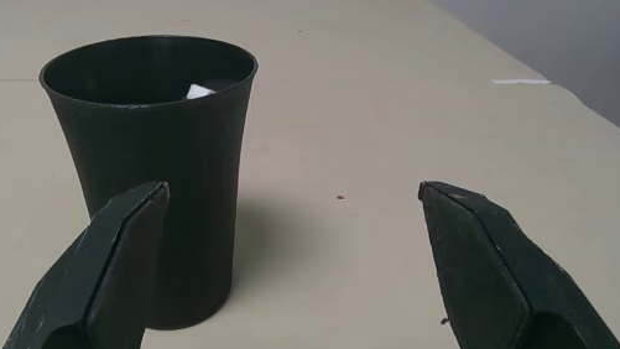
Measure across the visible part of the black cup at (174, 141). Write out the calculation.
Real size ~ 13.1 cm
Edges: (135, 37), (230, 291)
Size in pixels = sqrt((230 - 135)**2 + (291 - 37)**2) = 271 px
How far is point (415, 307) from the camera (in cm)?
23.6
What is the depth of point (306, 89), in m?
0.486
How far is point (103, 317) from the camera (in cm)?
8.4
